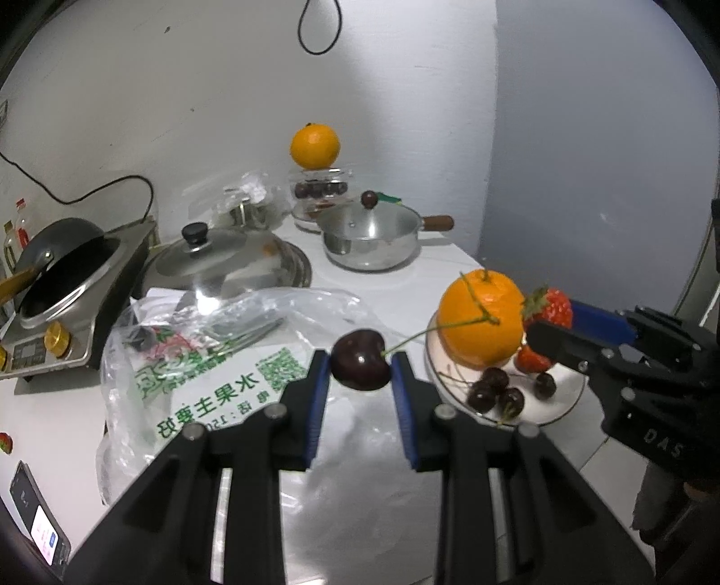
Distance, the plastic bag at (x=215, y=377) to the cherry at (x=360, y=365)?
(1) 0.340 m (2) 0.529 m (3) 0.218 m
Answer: 3
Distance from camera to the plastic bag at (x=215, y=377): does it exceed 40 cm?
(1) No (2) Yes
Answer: 1
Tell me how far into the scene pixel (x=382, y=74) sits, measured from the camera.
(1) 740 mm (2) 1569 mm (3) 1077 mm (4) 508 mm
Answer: 4
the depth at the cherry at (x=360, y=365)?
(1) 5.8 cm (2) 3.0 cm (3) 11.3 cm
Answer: 3
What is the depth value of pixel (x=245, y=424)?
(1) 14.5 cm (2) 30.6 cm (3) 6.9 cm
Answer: 3
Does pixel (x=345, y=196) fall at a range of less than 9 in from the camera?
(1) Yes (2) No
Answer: 2
